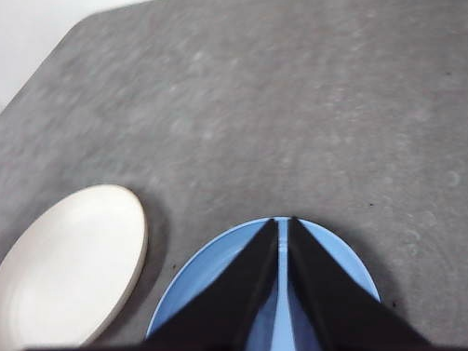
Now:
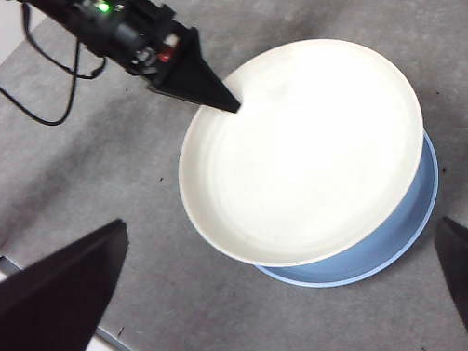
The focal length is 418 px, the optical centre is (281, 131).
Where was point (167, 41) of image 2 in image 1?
moved
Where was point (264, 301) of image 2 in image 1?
out of view
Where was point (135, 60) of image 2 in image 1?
moved
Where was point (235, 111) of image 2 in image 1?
moved
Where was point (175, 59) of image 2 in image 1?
moved
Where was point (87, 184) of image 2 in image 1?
out of view
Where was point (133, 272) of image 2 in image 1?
out of view
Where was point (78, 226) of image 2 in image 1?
out of view
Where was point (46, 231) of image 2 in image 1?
out of view
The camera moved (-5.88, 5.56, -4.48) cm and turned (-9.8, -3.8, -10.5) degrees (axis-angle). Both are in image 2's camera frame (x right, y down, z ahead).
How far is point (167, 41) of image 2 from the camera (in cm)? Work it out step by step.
In image 1: it moved, so can't triangulate
Depth ≈ 33.8 cm
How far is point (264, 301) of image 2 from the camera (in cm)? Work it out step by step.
In image 1: out of view, so can't triangulate
Depth ≈ 36.1 cm
